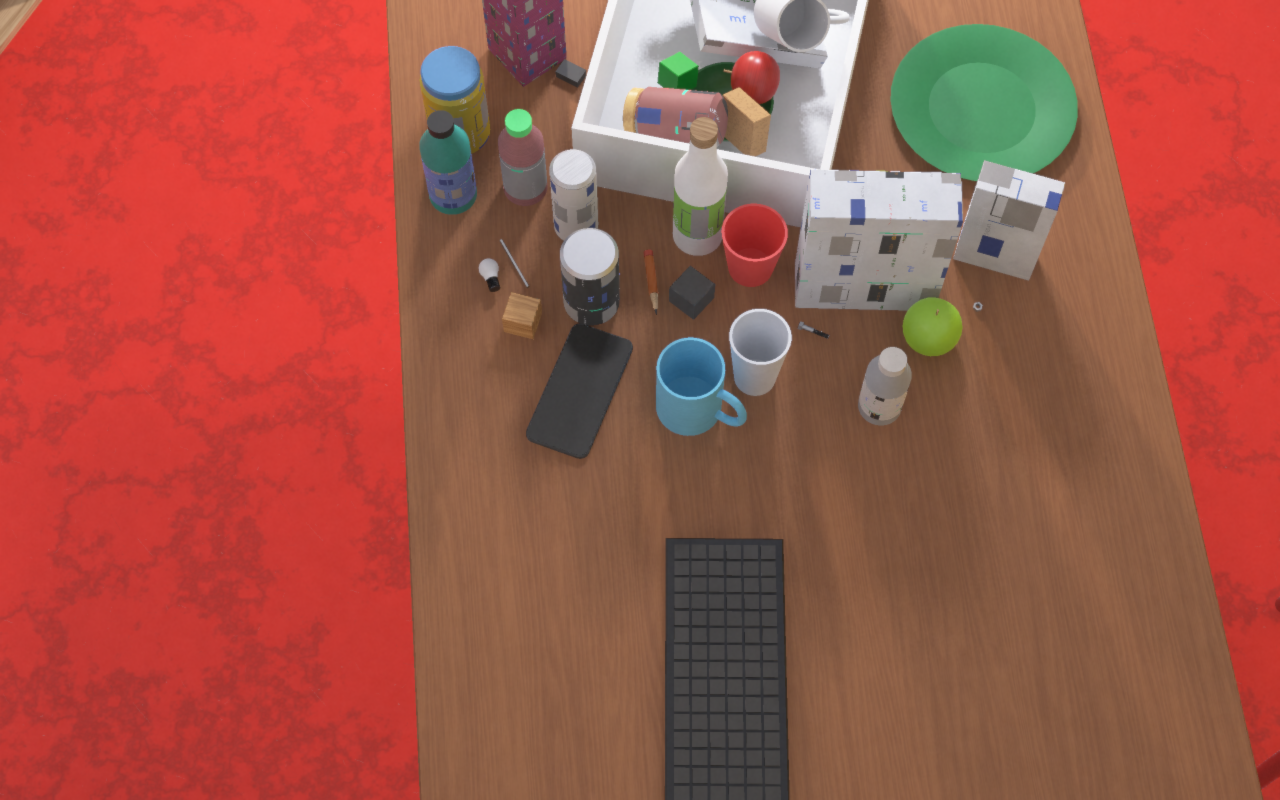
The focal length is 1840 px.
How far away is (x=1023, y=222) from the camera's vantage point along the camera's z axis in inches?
81.47

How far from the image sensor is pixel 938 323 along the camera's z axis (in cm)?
208.6

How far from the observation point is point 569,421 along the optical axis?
209.4 centimetres

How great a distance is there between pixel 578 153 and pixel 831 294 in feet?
1.095

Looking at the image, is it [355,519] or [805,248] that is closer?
[805,248]

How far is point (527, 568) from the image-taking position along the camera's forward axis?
2.030m

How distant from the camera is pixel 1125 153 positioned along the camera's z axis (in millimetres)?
3313

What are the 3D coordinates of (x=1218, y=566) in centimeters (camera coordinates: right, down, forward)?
(94.1, 27.1, 299.2)

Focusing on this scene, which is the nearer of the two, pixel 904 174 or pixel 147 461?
pixel 904 174

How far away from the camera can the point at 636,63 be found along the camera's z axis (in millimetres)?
2299

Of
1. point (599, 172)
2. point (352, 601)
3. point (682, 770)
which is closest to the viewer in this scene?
point (682, 770)

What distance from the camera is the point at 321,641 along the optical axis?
293.9 centimetres

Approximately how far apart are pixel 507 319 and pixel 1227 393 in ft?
5.009

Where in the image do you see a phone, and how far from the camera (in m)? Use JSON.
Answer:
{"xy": [579, 391], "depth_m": 2.109}

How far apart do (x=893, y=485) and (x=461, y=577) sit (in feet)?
1.621

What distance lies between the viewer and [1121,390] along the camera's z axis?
2119mm

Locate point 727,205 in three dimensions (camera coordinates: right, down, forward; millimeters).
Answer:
(105, -233, 2200)

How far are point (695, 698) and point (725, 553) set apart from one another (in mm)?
167

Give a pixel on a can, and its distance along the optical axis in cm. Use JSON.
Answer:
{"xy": [573, 192], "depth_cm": 208.3}
